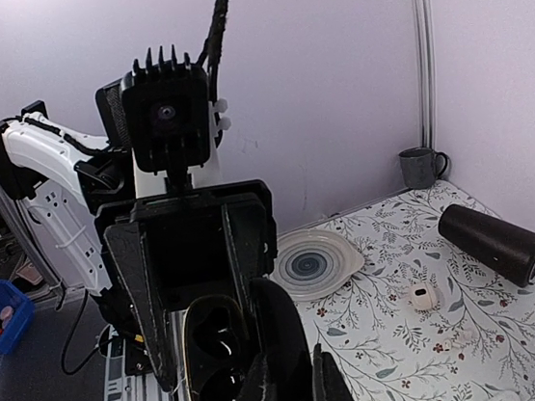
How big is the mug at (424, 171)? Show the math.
True size ≈ 10.3 cm
Endpoints: (424, 147), (424, 188)
Size in pixels = 188 - 147 = 41 px
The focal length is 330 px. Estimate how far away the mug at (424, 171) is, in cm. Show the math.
Distance = focal length × true size / size in pixels = 330 × 10.3 / 41 = 82.9 cm
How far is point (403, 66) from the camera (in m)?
0.71
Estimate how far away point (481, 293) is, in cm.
49.5
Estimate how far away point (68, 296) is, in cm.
66.3
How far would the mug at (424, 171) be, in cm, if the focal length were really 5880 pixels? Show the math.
Distance = focal length × true size / size in pixels = 5880 × 10.3 / 41 = 1477.2 cm
